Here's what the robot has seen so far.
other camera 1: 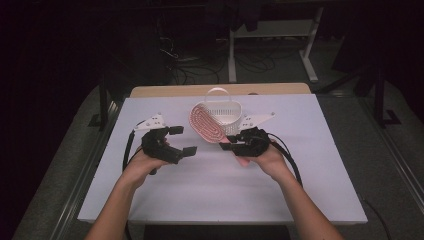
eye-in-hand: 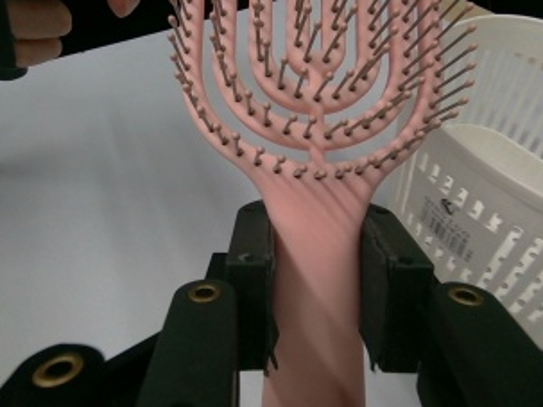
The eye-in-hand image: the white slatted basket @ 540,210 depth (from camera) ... 13 centimetres.
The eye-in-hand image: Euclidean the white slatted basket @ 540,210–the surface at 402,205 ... 8 centimetres.
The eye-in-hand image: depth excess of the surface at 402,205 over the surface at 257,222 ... 13 centimetres.
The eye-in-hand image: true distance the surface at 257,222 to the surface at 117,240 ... 21 centimetres.
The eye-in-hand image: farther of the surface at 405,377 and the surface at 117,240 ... The surface at 117,240.
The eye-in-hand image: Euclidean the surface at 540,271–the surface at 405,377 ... 8 centimetres.
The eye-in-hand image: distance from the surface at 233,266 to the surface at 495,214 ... 12 centimetres.
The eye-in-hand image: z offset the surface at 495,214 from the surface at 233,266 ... 8 centimetres.
